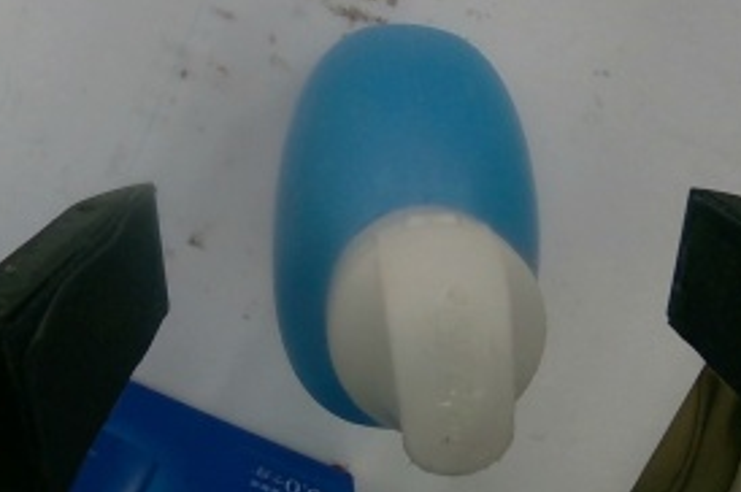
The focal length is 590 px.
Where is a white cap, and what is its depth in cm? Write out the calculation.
Position in the image: (439, 328)
Opposite edges: (351, 243), (512, 403)
Span in the image = √((512 - 351)² + (403 - 243)²) = 227 px
True span ≈ 3.2 cm
Depth = focal length · true span / span in the image = 590 · 3.2 / 227 = 8.3 cm
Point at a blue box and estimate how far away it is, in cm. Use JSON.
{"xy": [169, 450], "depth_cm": 24.4}
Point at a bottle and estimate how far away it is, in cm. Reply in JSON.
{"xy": [407, 236], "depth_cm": 8.7}
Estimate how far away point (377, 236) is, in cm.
9.0
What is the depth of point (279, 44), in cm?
26.1
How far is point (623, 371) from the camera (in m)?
0.296
